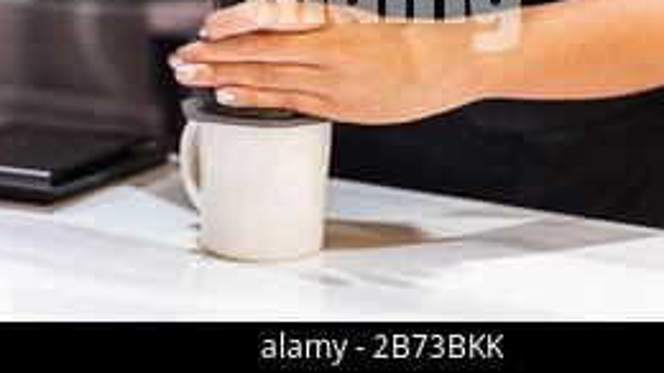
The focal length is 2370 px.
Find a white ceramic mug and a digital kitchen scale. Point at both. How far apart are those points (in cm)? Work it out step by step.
White ceramic mug: at (256, 185), depth ~ 138.9 cm
Digital kitchen scale: at (31, 162), depth ~ 153.6 cm
Offset across the image ~ 15.4 cm
Depth offset = 153.6 - 138.9 = 14.7 cm
Total distance = sqrt(offset across the image**2 + depth offset**2) = sqrt(15.4**2 + 14.7**2) = 21.3 cm
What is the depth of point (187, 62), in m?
1.387
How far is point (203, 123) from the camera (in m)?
1.399
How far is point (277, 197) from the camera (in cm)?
139.1
